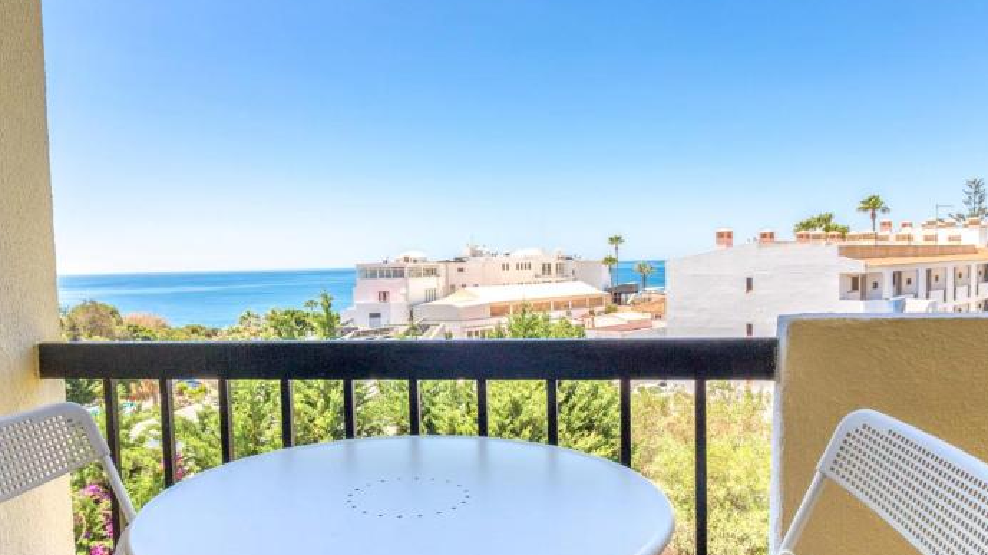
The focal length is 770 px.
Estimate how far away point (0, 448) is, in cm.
125.9
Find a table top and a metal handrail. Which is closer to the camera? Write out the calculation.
Table top: at (397, 532), depth ≈ 99.9 cm
Metal handrail: at (430, 367), depth ≈ 155.6 cm
Compare the depths: 99.9 < 155.6
Closer: table top
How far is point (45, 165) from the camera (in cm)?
186.8
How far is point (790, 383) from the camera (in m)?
1.432
